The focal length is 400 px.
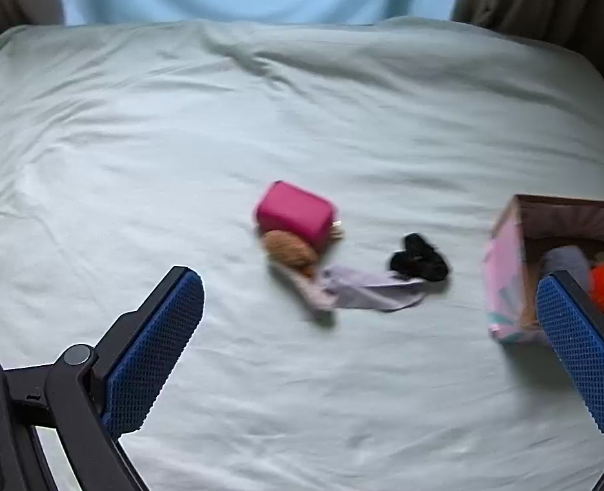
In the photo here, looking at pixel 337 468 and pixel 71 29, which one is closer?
pixel 337 468

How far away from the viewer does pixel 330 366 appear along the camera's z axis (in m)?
0.469

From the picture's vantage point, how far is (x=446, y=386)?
44.6 cm

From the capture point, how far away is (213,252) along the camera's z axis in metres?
0.544

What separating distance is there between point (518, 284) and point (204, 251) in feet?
1.346

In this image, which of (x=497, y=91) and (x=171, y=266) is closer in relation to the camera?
(x=171, y=266)

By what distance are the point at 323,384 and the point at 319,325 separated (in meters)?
0.077

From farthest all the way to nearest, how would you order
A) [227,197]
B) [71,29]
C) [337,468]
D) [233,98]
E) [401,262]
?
[71,29] → [233,98] → [227,197] → [401,262] → [337,468]

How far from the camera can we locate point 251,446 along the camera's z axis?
42.6 centimetres

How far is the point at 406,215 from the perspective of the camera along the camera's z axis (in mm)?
559

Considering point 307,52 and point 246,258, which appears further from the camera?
point 307,52

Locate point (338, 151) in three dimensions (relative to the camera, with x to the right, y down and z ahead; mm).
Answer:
(57, -149, 617)

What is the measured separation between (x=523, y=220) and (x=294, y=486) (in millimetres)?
447

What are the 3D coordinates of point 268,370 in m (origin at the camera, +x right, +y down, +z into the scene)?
(-0.045, 0.153, 0.469)

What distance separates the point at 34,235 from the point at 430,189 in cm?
65.4

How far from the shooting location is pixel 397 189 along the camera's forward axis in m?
0.581

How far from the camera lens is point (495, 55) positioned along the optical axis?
0.642m

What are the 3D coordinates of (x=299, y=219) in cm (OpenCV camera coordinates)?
(-0.3, -3.4, 51.9)

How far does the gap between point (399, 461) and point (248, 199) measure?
41.3 cm

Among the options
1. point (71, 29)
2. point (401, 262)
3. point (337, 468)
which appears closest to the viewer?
point (337, 468)

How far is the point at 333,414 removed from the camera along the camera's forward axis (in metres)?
0.442

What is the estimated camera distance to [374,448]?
42.0 cm

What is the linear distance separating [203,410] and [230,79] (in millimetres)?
569
